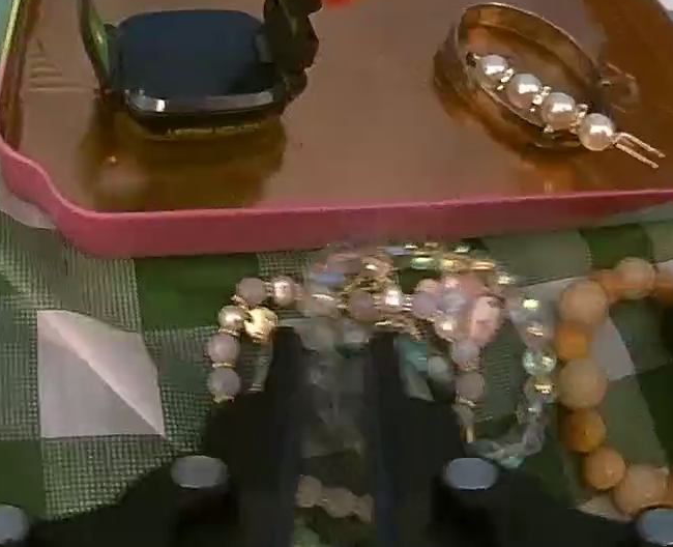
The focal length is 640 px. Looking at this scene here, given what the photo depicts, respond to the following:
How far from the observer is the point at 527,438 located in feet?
0.44

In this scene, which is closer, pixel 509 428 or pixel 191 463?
pixel 191 463

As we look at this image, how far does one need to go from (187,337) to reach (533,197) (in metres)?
0.09

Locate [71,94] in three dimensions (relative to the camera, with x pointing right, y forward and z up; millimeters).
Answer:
(-70, 152, 45)

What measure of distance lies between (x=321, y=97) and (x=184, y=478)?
0.12 m

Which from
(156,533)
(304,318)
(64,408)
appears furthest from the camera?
(304,318)

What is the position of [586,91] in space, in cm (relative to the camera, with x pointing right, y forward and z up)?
(9.3, 21.5, 6.5)

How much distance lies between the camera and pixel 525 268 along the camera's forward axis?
0.533 ft

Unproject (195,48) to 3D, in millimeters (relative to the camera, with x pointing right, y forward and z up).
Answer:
(-36, 150, 56)

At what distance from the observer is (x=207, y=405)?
124 millimetres

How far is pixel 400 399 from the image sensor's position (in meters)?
0.10

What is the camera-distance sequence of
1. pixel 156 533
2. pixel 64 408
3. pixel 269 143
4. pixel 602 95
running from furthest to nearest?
pixel 602 95 > pixel 269 143 > pixel 64 408 > pixel 156 533

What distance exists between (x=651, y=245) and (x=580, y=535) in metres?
0.14

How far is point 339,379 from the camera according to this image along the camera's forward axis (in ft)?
0.42

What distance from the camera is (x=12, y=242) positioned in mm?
124

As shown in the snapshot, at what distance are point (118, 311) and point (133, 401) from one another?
20 millimetres

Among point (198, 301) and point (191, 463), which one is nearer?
point (191, 463)

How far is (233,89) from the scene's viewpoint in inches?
5.90

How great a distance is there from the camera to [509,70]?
0.621 feet

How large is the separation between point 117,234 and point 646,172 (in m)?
0.17

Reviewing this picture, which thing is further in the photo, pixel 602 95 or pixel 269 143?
pixel 602 95

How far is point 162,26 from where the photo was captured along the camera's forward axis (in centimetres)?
14.9

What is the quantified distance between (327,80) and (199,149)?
4.9 cm
